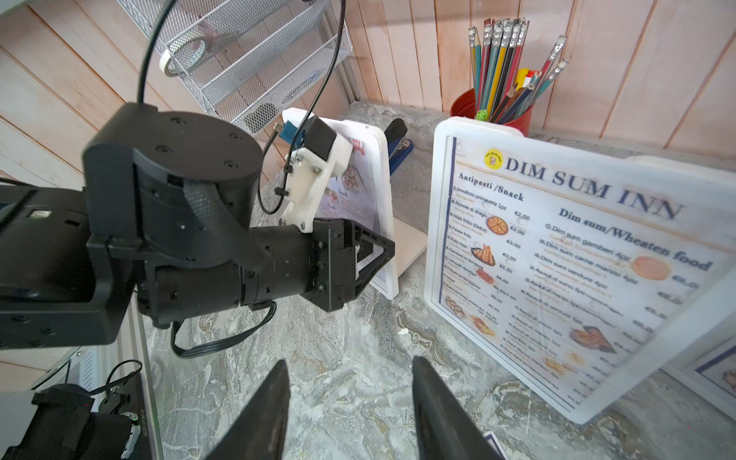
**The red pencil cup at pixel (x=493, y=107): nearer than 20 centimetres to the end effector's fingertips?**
no

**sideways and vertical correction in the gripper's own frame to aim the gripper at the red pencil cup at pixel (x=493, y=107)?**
right by 18.0 centimetres, then up by 6.8 centimetres

